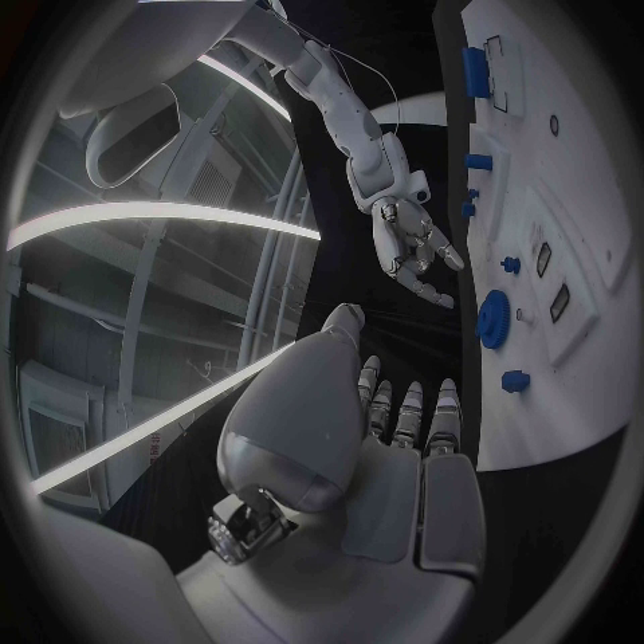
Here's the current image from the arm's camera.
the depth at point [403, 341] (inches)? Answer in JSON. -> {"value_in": 39.6}
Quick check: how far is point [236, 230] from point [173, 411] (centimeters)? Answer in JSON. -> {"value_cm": 203.3}
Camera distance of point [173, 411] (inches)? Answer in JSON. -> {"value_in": 46.4}
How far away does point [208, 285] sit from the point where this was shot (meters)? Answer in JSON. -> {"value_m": 2.105}
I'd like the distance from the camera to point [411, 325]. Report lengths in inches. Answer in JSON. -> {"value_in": 41.7}
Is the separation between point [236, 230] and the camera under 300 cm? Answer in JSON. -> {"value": true}
